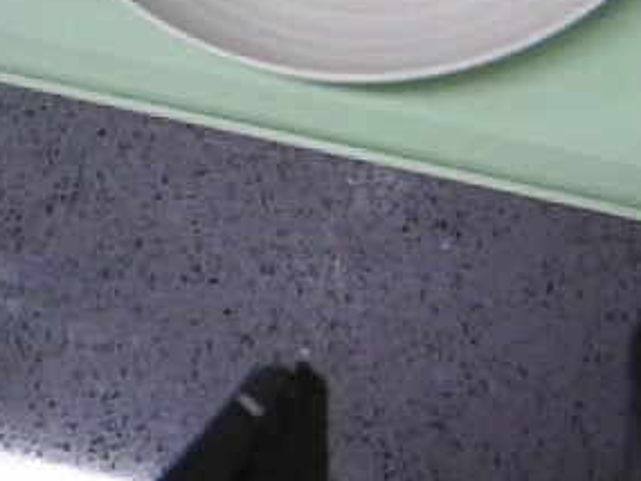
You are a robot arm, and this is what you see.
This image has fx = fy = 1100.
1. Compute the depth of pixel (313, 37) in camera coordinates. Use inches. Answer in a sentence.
In camera coordinates, pixel (313, 37) has a depth of 14 inches.
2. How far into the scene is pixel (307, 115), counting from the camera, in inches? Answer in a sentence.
From where the picture was taken, pixel (307, 115) is about 13 inches away.
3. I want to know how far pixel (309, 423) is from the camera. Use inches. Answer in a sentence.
The depth of pixel (309, 423) is 4 inches.
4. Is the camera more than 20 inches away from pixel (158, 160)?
no
